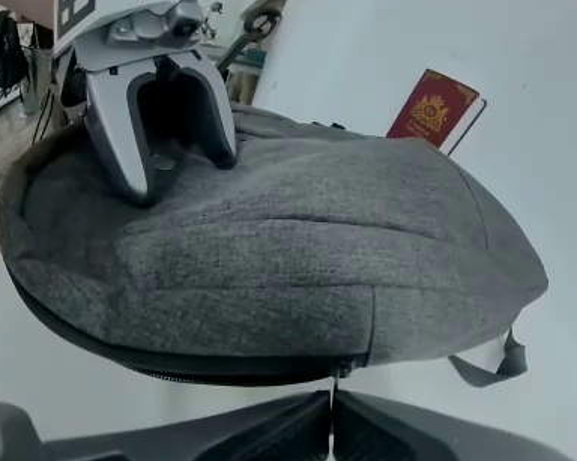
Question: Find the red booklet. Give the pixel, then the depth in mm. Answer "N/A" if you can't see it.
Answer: (x=438, y=111), 377mm

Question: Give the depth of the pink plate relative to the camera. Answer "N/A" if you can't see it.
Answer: N/A

